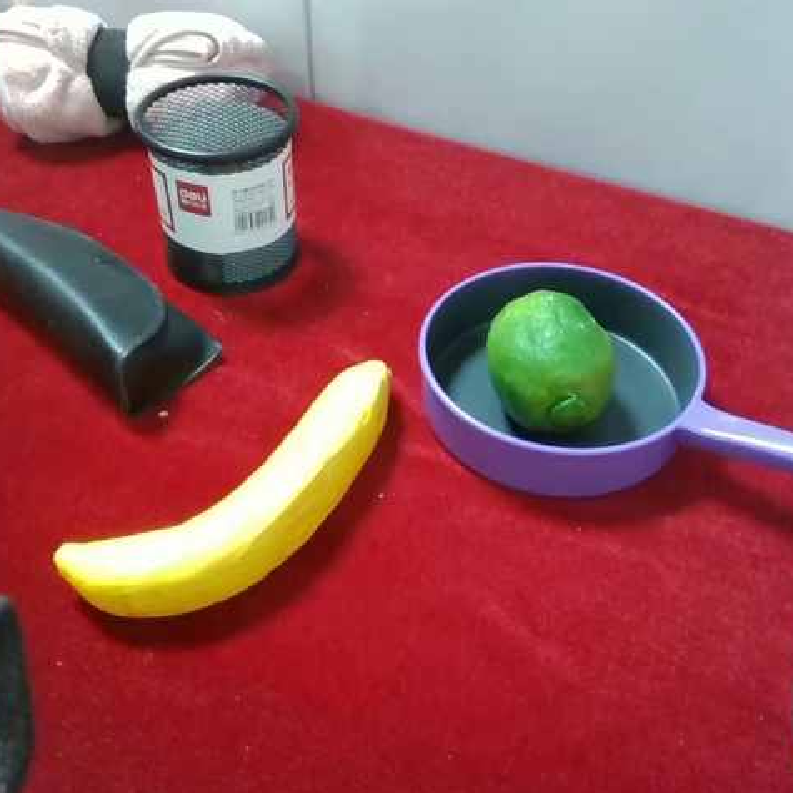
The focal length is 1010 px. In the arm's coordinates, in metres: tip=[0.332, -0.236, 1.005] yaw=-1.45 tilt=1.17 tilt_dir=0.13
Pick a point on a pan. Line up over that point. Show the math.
Pan: pixel (468, 427)
Going straight down, the gripper lands: below the picture
Offset right in the picture ≈ 0.046 m
Offset up in the picture ≈ 0.270 m
Picture right, in the arm's axes = (cos(yaw), sin(yaw)) = (cos(-1.45), sin(-1.45)) = (0.121, -0.993)
Picture up, in the arm's axes = (-sin(yaw), cos(yaw)) = (0.993, 0.121)
Move = offset right × picture right + offset up × picture up = 0.046 × (0.121, -0.993) + 0.270 × (0.993, 0.121) = (0.274, -0.013) m
Target = tip + move = (0.332, -0.236) + (0.274, -0.013) = (0.606, -0.249) m
Length of the move = √(0.274² + (-0.013)²) = 0.274 m
Already lined up (within 0.02 m)? 0.274 ≥ 0.02, so no
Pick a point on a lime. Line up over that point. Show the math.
Lime: pixel (552, 359)
Going straight down, the gripper lands: below the picture
Offset right in the picture ≈ 0.086 m
Offset up in the picture ≈ 0.290 m
Picture right, in the arm's axes = (cos(yaw), sin(yaw)) = (cos(-1.45), sin(-1.45)) = (0.121, -0.993)
Picture up, in the arm's axes = (-sin(yaw), cos(yaw)) = (0.993, 0.121)
Move = offset right × picture right + offset up × picture up = 0.086 × (0.121, -0.993) + 0.290 × (0.993, 0.121) = (0.298, -0.050) m
Target = tip + move = (0.332, -0.236) + (0.298, -0.050) = (0.630, -0.286) m
Length of the move = √(0.298² + (-0.050)²) = 0.302 m
Already lined up (within 0.02 m)? 0.302 ≥ 0.02, so no
